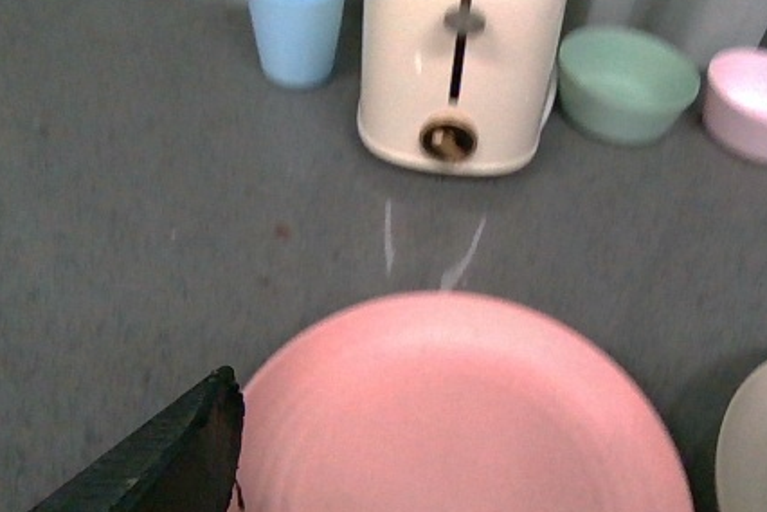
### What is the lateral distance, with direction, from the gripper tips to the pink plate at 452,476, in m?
Left by 0.018 m

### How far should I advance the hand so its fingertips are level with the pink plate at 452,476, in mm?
About 180 mm

